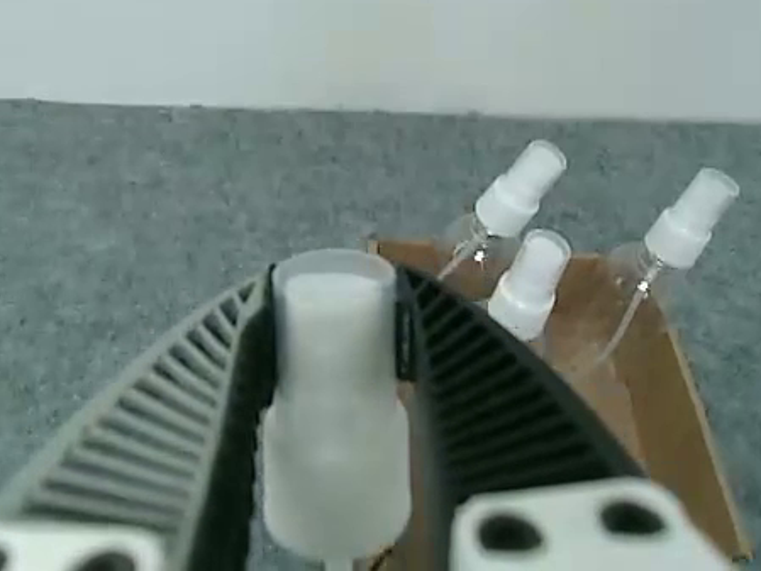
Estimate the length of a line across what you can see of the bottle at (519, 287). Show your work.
Actual span ≈ 2.2 cm
Opposite edges: (498, 282), (553, 295)
Span in the image = √((553 − 498)² + (295 − 282)²) = 57 px
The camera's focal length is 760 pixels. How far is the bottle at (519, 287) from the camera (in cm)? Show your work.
Distance from the camera = focal length × actual span ÷ span in the image = 760 × 2.2 ÷ 57 = 29.3 cm
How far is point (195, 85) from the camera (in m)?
0.512
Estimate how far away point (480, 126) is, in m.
0.540
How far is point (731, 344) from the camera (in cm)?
43.9
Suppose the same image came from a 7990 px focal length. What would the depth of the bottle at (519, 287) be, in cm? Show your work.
Distance from the camera = focal length × actual span ÷ span in the image = 7990 × 2.2 ÷ 57 = 308.4 cm
